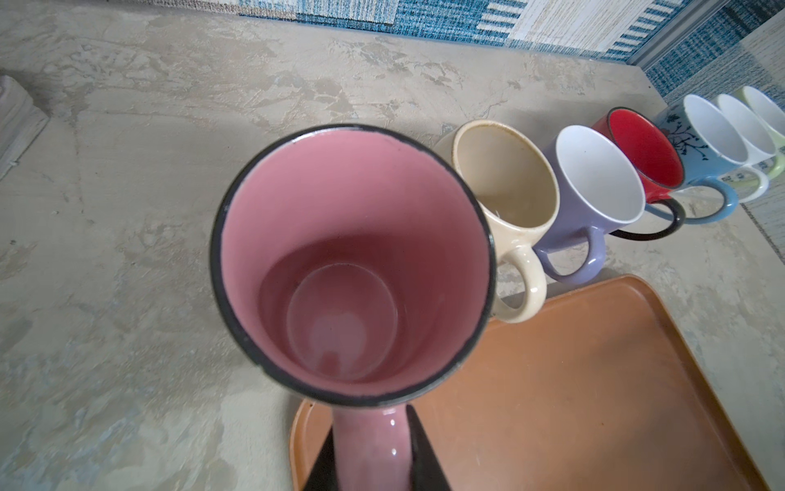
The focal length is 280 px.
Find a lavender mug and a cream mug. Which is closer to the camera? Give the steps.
Lavender mug: at (601, 188), depth ~ 24.6 cm
Cream mug: at (505, 171), depth ~ 22.3 cm
Compare the depths: 22.3 < 24.6
Closer: cream mug
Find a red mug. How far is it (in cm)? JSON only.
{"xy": [639, 138], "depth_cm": 28.5}
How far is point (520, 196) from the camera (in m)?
0.217
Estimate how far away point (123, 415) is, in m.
0.155
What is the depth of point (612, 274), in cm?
30.5
